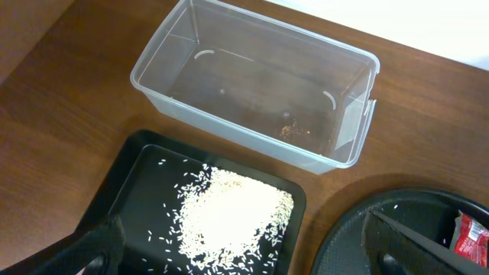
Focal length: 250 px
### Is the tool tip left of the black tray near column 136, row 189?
No.

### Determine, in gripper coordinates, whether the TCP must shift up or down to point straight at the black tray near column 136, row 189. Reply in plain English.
Move the gripper down.

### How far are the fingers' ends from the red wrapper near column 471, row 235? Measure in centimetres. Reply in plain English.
Around 42.3 centimetres to the red wrapper near column 471, row 235.

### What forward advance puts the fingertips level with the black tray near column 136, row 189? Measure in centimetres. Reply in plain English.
22.7 centimetres along the approach axis.

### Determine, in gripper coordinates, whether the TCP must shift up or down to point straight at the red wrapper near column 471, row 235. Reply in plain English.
The gripper should go down.

